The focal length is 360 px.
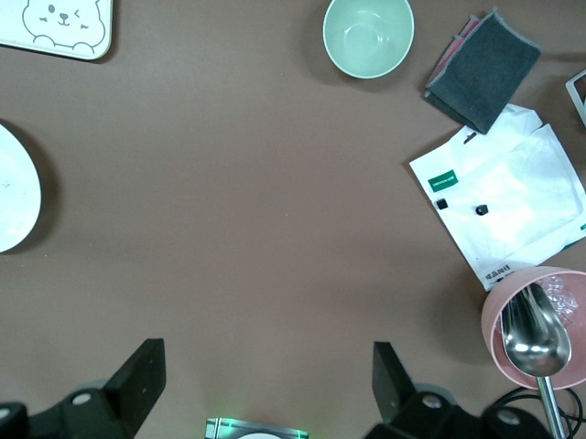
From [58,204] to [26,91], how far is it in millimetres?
174

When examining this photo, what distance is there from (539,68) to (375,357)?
0.578m

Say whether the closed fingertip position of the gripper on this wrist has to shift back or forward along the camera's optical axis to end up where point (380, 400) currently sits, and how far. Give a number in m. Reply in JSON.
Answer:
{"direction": "back", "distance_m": 0.030}

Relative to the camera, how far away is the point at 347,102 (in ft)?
1.748

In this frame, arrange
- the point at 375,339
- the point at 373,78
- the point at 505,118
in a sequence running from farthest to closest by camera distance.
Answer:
the point at 375,339 > the point at 505,118 > the point at 373,78

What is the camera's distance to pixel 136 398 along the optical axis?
122 millimetres

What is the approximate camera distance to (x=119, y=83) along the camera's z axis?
1.726 feet

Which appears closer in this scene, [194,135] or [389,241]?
[194,135]

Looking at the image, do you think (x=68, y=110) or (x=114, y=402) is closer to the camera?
(x=114, y=402)

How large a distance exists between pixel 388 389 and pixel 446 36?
1.781 feet

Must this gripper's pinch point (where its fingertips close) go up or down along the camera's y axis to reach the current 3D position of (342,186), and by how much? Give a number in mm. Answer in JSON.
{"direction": "up", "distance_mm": 115}

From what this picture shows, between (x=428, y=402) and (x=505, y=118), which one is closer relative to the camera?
(x=428, y=402)

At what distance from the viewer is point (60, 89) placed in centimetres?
52.8

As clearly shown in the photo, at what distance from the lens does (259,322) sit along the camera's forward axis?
61.6cm

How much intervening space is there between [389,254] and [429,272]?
0.252 ft

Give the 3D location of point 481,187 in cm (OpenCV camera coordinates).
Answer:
(29.3, -5.4, 55.6)

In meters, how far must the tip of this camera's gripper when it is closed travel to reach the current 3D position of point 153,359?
0.052

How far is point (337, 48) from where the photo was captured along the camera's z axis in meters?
0.502

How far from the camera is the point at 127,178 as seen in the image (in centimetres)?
55.9

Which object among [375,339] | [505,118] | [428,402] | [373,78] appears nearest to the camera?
[428,402]

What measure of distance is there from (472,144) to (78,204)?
63.0 cm

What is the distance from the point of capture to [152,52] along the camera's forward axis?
51.7 cm

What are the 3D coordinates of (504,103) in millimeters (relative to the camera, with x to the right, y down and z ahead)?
(309, -174, 521)

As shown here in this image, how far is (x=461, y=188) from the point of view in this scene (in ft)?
1.826

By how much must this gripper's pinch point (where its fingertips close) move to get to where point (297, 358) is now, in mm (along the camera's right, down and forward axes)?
(14, 186, 469)

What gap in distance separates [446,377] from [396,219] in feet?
1.042

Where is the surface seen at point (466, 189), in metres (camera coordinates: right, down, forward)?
(0.270, -0.049, 0.557)
